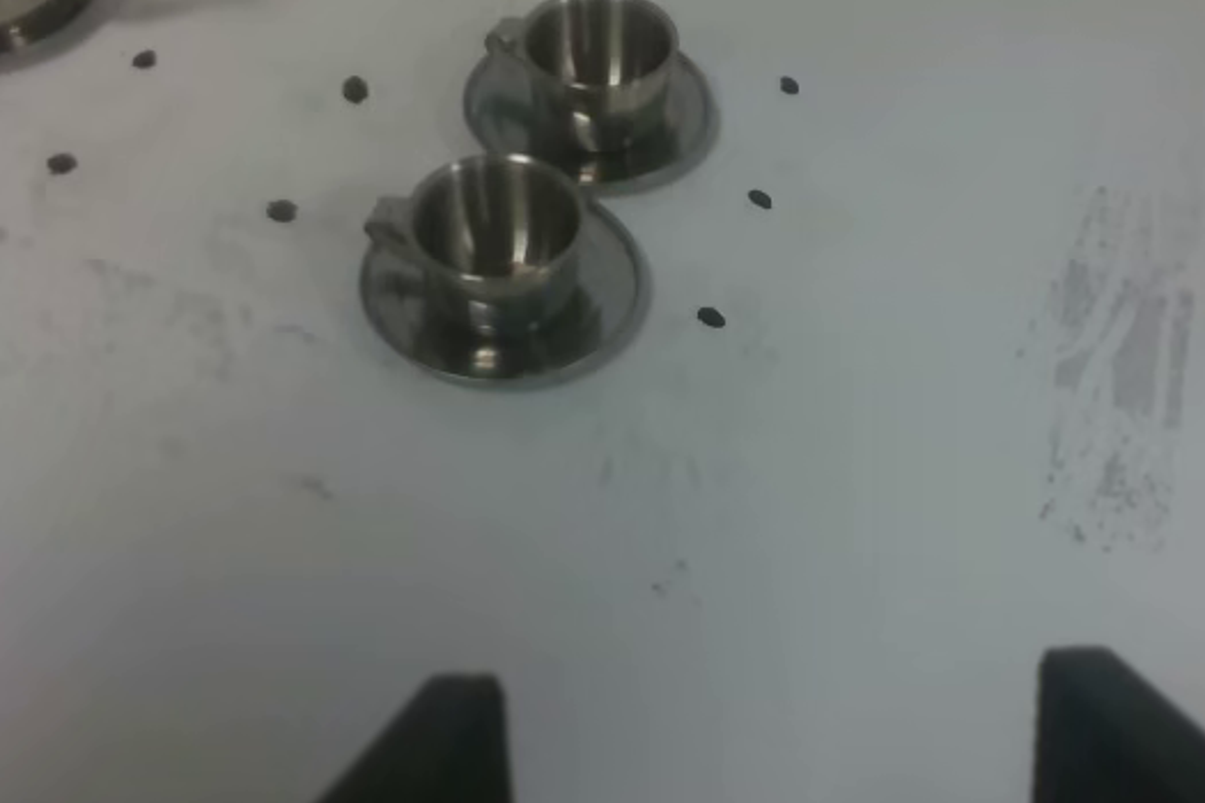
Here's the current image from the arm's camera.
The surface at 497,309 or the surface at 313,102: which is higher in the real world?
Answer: The surface at 497,309
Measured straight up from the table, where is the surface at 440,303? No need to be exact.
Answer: 2 cm
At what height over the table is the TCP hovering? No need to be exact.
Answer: 24 cm
